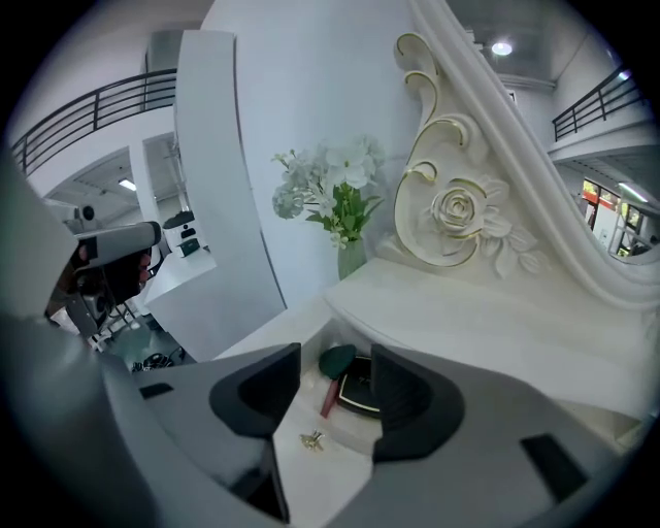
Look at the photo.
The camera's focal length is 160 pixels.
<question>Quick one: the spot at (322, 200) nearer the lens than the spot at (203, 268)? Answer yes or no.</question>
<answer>yes</answer>
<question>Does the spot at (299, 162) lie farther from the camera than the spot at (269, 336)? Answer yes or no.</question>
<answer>no</answer>
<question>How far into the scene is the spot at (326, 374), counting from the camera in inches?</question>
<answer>Close to 6.8 inches.</answer>
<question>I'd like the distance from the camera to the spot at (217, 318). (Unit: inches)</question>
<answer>It's 25.1 inches away.</answer>
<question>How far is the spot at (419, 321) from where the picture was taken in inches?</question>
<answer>5.7 inches from the camera.</answer>
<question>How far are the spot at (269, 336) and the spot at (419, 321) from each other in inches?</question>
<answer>Best guess: 9.3 inches.</answer>
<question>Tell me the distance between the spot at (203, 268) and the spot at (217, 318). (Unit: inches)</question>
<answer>~9.7 inches</answer>
